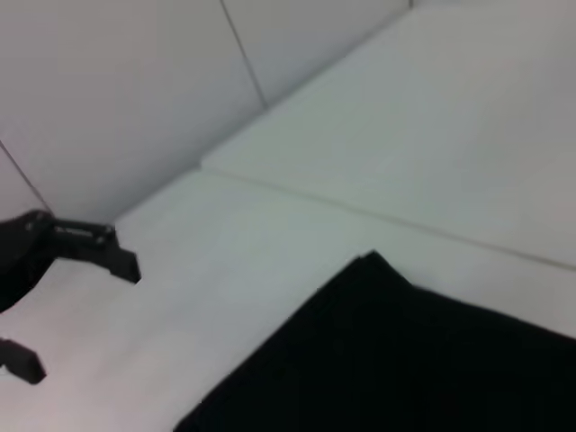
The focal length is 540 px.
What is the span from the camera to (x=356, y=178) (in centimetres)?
65.3

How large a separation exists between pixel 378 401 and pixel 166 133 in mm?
626

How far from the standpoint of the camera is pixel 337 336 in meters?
0.449

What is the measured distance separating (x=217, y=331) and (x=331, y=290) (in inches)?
4.53

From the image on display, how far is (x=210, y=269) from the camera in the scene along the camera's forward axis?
23.98 inches

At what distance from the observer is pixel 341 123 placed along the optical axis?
792 mm

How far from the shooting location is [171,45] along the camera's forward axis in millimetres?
849

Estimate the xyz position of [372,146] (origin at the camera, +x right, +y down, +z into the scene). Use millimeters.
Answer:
(102, -93, 704)

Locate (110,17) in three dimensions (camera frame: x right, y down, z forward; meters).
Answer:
(-0.261, -0.286, 0.786)

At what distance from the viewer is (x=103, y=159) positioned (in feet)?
2.763

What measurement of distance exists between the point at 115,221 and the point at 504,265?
24.65 inches

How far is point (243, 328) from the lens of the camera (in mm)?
505

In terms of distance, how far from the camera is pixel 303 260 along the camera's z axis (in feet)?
1.828

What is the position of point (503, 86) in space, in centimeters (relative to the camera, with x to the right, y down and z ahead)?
(26.7, -16.7, 69.8)

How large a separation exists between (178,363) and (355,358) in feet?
0.563

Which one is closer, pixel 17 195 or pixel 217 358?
pixel 217 358

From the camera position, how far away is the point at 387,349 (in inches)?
16.49

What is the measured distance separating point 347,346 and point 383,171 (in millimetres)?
267

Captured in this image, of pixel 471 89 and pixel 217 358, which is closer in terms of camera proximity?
pixel 217 358

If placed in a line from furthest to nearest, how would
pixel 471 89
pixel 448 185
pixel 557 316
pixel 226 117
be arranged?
pixel 226 117 > pixel 471 89 > pixel 448 185 > pixel 557 316

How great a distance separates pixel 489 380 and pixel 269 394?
0.161 m

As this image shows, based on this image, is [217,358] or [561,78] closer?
[217,358]

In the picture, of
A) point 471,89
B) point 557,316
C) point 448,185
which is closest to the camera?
point 557,316
